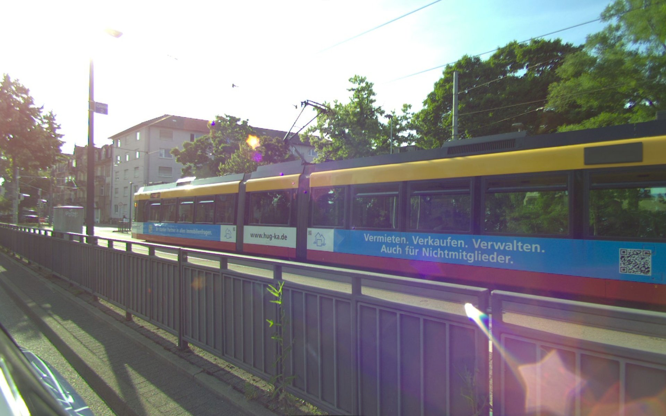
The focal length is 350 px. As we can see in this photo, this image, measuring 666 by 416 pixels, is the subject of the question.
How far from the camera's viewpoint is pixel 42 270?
792 centimetres

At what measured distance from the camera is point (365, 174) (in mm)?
9526

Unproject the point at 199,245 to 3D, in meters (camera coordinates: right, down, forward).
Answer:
(-5.67, 1.65, 15.26)

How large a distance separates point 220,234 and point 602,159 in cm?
1243

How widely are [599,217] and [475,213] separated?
2086 mm

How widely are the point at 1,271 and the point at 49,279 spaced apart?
3.11m

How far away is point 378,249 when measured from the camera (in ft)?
29.8

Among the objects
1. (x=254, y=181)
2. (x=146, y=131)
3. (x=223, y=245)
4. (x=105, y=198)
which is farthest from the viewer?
(x=105, y=198)

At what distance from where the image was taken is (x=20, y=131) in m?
12.5

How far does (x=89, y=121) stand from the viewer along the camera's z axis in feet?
19.0

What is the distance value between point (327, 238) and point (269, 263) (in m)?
2.96

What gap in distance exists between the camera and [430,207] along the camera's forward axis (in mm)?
10902

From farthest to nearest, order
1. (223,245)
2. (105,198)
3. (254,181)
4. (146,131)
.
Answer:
(105,198)
(146,131)
(223,245)
(254,181)

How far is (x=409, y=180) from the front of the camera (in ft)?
27.9

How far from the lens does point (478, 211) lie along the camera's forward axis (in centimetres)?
738

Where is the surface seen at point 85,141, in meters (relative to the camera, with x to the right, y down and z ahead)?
(-4.05, -1.06, 5.78)

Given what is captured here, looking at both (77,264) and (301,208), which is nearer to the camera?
(77,264)

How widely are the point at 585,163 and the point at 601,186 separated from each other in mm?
475

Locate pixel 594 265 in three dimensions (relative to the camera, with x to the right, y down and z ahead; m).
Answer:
(4.70, 1.00, 6.10)

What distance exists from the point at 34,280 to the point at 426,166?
353 inches

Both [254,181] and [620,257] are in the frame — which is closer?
[620,257]

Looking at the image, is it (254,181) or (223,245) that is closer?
(254,181)

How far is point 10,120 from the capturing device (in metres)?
12.8
